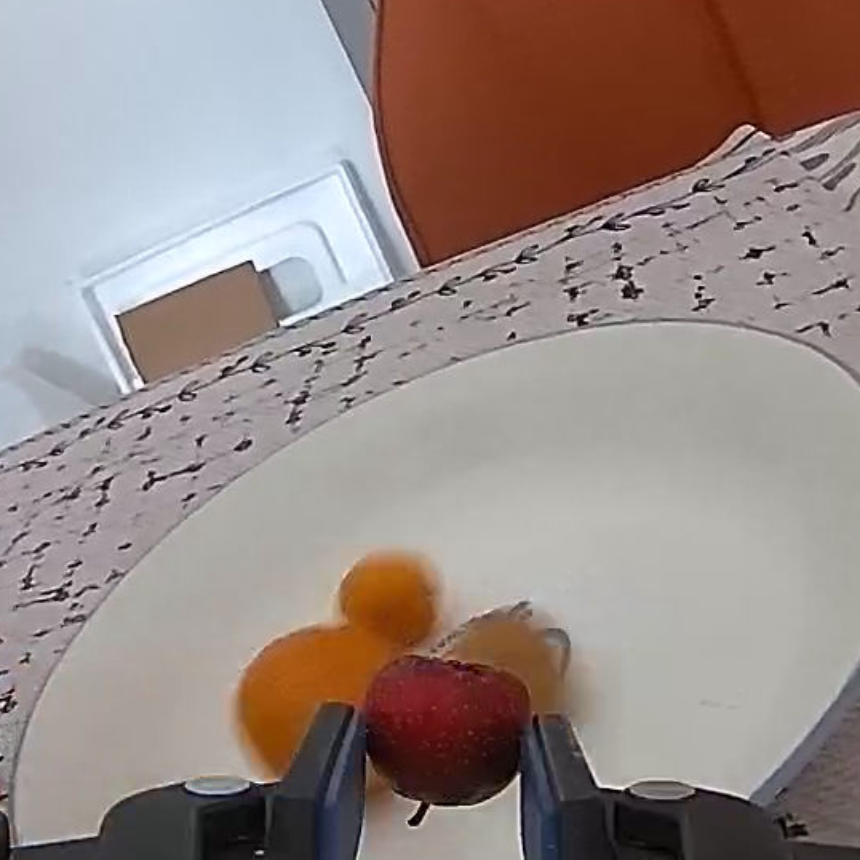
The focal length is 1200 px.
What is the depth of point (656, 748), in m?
0.228
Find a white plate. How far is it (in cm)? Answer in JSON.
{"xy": [697, 494], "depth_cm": 27.9}
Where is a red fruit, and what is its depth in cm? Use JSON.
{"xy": [438, 718], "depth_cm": 13.2}
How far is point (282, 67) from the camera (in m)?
1.674
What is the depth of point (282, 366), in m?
0.507
